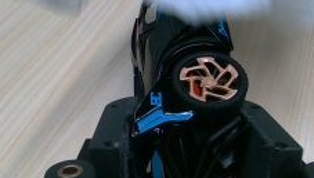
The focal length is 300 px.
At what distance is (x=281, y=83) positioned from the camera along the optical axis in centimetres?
16.2

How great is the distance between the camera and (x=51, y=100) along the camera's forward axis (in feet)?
0.560

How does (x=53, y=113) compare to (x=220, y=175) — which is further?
(x=53, y=113)

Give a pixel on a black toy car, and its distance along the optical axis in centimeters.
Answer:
(187,84), 7.3 centimeters

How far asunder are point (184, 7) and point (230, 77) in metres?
0.027

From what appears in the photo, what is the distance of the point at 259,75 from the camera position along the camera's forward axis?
0.167 meters

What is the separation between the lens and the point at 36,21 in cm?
21.9

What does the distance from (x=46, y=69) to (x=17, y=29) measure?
0.172 feet

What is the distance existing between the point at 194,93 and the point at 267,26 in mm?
140

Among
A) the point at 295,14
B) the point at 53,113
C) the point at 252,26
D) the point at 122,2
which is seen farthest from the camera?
the point at 122,2

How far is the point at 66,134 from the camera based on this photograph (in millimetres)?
155

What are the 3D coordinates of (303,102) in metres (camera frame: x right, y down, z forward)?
(0.075, 0.007, 0.153)

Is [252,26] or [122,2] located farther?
[122,2]

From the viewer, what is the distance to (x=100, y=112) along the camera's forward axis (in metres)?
0.162

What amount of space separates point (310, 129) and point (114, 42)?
0.125 m

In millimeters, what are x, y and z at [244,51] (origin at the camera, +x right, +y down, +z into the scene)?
(52, -22, 179)

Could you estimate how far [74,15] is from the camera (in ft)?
0.717

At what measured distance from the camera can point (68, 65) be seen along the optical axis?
18.7 cm
